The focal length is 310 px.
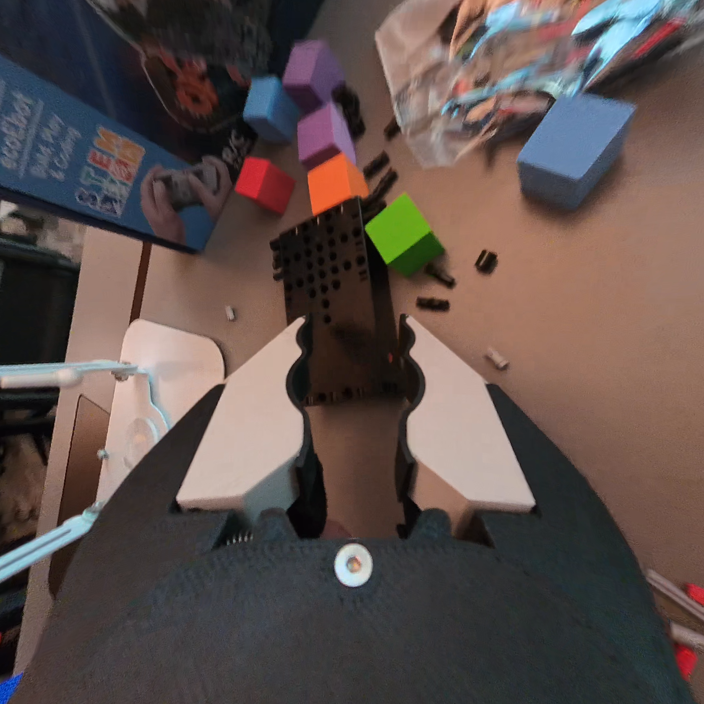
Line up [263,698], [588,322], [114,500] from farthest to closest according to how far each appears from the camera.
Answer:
1. [588,322]
2. [114,500]
3. [263,698]

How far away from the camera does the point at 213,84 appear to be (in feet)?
0.644

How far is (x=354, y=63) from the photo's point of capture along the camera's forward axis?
0.195m

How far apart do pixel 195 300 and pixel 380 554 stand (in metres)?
0.269

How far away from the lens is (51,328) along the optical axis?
103.7 centimetres

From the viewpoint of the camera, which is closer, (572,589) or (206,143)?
(572,589)

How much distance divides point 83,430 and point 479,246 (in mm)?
463

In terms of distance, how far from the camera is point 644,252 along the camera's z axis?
4.54 inches

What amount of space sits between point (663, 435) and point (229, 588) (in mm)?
145

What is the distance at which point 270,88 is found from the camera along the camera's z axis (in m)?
0.197

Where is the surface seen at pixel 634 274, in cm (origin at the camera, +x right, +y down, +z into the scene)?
(10.9, -3.0, 11.7)

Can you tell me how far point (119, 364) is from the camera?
0.270 m

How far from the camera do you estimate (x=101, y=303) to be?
36.8 centimetres

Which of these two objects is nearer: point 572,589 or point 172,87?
point 572,589

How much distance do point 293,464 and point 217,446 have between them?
19 millimetres

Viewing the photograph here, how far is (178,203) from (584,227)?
0.828 ft

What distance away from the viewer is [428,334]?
11.6cm

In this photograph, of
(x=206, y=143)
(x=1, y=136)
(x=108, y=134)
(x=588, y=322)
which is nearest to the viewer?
(x=588, y=322)

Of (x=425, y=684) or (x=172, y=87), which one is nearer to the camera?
(x=425, y=684)

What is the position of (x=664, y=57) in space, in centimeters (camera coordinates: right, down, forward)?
(12.0, -11.3, 11.6)

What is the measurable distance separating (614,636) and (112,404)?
401mm

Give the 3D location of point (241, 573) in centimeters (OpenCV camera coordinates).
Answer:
(-1.7, 3.5, 4.8)

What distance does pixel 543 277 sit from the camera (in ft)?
0.435
